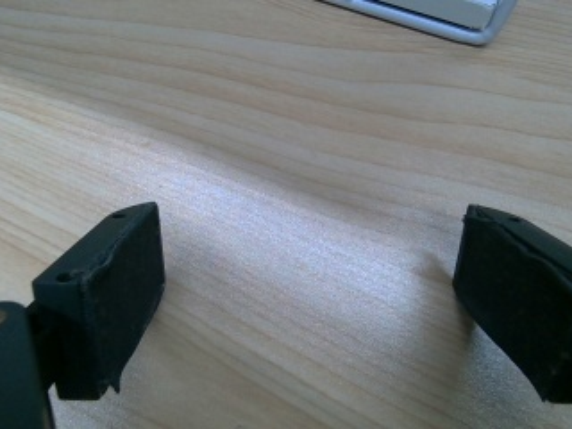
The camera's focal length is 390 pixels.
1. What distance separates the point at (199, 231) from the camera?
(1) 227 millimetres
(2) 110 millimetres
2
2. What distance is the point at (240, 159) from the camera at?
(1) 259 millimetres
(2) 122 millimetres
2
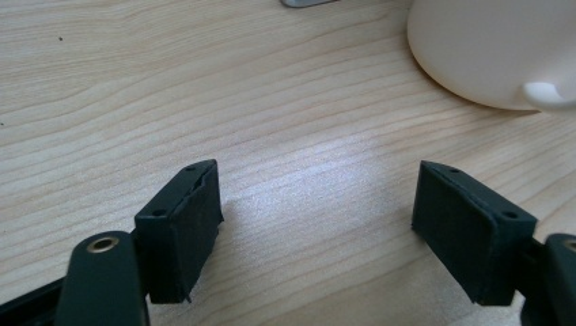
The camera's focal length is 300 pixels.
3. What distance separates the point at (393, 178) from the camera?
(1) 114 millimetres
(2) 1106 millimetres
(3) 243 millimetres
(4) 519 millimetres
1
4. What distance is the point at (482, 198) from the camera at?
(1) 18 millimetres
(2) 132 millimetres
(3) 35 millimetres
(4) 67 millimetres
4
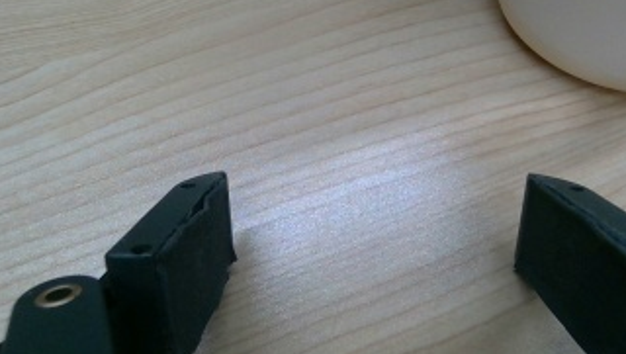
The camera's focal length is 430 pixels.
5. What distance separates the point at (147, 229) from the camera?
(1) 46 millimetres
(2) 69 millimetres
2
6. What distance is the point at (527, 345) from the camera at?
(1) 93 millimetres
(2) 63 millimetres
1
